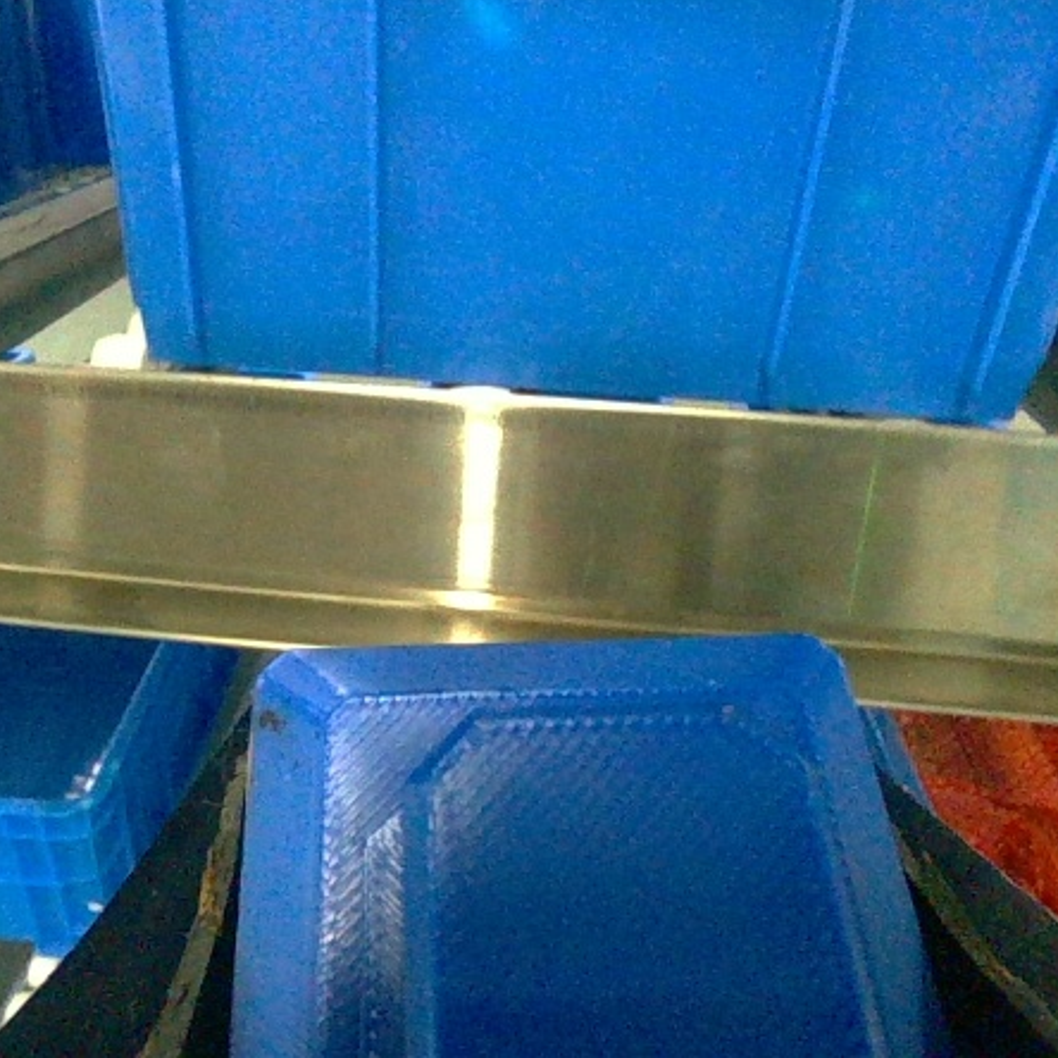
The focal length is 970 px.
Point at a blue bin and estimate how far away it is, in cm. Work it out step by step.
Pixel: (520, 849)
Edges: (246, 847), (894, 847)
Apparent size = 894 - 246 = 648 px
Physical size ≈ 4.7 cm
Depth = focal length * physical size / apparent size = 970 * 4.7 / 648 = 7.0 cm
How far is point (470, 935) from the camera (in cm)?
6.3
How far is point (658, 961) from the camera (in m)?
0.06
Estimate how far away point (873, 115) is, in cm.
29.0
